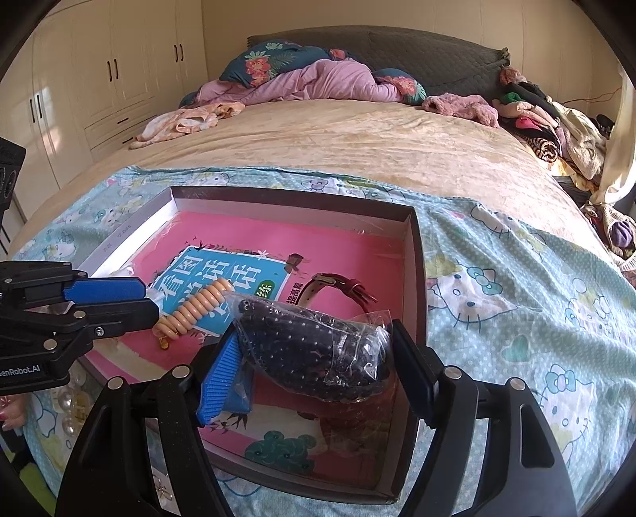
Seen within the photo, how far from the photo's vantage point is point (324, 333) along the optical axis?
9.3 centimetres

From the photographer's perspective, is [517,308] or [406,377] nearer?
[406,377]

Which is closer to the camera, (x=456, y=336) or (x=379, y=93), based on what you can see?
(x=456, y=336)

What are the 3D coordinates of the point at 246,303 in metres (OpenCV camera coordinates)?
(-0.031, 0.018, 0.104)

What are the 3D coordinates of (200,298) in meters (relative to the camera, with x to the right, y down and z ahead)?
(-0.084, 0.027, 0.164)

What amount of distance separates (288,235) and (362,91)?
47.89 inches

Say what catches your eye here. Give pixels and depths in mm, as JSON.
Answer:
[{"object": "cartoon-print sheet", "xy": [516, 318], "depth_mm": 142}, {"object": "pink book", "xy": [223, 230], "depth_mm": 251}, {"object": "shallow grey box", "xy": [417, 278], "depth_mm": 159}, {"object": "red-strapped watch", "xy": [338, 286], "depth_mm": 190}]

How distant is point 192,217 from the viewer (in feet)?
0.900

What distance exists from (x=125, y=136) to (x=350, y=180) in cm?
233.0

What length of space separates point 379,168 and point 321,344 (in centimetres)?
35.2

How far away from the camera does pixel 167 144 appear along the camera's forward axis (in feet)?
2.167

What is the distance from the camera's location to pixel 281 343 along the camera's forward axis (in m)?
0.094

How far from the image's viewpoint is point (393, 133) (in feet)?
1.787

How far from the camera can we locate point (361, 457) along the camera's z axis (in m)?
0.098

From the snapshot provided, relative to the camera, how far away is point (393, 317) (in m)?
0.166

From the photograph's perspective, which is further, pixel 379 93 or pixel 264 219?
pixel 379 93

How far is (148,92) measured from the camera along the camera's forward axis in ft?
4.810

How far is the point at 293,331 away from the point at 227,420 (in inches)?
3.19
